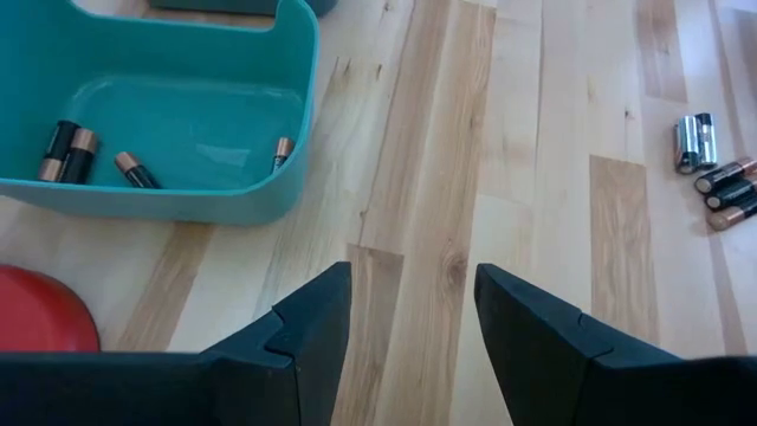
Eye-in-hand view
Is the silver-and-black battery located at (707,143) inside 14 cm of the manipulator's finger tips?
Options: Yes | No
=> No
